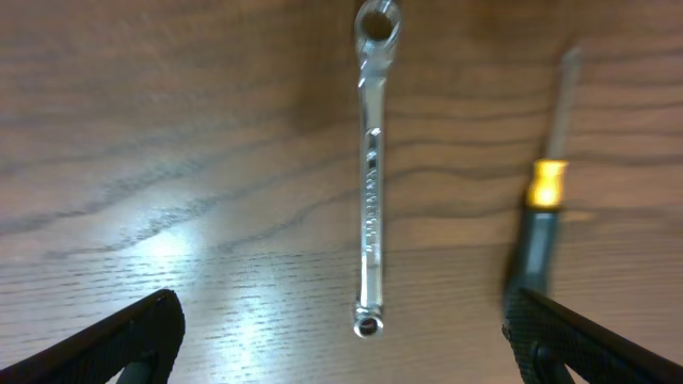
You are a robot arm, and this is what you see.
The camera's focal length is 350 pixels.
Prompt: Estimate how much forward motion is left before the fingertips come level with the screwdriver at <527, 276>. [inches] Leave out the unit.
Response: 3.0

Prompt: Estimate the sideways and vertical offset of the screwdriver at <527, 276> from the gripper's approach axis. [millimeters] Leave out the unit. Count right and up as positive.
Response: [+100, -46]

